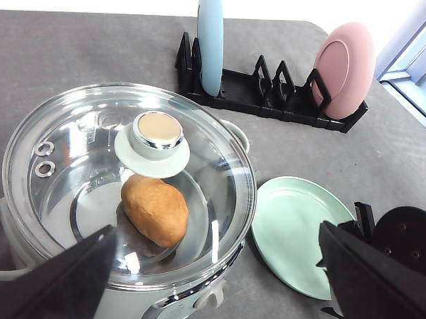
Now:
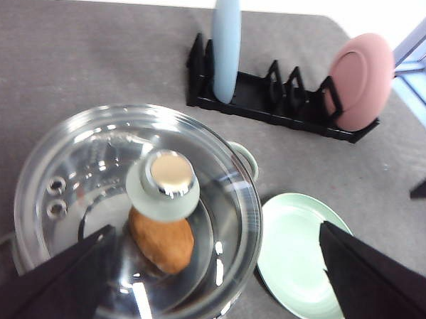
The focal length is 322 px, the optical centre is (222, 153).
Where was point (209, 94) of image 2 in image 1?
[198, 88]
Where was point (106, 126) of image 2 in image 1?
[95, 104]
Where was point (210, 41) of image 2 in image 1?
[196, 39]
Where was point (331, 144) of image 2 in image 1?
[322, 134]
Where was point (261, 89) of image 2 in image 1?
[249, 85]
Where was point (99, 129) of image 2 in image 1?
[89, 107]
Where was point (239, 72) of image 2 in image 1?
[226, 70]
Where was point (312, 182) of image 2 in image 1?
[307, 168]
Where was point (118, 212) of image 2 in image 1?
[111, 196]
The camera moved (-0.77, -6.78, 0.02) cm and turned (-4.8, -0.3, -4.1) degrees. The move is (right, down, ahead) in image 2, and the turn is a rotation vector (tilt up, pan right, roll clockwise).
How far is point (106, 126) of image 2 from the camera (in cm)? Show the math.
In image 1: (95, 104)
Lens distortion: small
Without the rotation = (95, 104) rotated by (4.8, 0.3, 4.1) degrees = (100, 67)
Shift in y = 67 - 126 = -59 px
Pixels from centre = 67 - 153 = -86 px
Depth = (focal length * move down - pixels from centre * move ahead) / shift = (322 * (-6.78) - (-86) * 0.02) / (-59) = (-2183.16 - (-1.72)) / (-59) = -2181.44 / (-59) = 37.0 cm
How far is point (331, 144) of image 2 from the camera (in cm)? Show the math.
In image 1: (322, 134)
Lens distortion: small
Without the rotation = (322, 134) rotated by (4.8, 0.3, 4.1) degrees = (327, 114)
Shift in y = 114 - 144 = -30 px
Pixels from centre = 114 - 153 = -39 px
Depth = (focal length * move down - pixels from centre * move ahead) / shift = (322 * (-6.78) - (-39) * 0.02) / (-30) = (-2183.16 - (-0.78)) / (-30) = -2182.38 / (-30) = 72.7 cm
